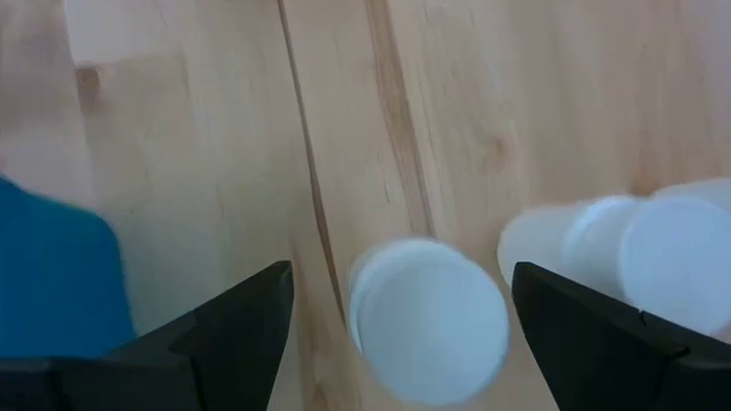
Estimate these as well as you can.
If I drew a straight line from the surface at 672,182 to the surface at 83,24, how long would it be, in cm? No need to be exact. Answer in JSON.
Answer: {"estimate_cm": 27}
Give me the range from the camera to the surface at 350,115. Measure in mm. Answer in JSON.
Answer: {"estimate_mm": 168}
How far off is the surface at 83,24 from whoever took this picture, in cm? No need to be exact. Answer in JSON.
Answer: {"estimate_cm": 17}
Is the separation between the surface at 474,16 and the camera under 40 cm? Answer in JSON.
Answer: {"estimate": true}
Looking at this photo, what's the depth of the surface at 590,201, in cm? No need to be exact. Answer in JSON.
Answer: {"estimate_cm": 17}
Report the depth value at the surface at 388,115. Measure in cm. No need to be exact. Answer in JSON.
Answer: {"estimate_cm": 17}
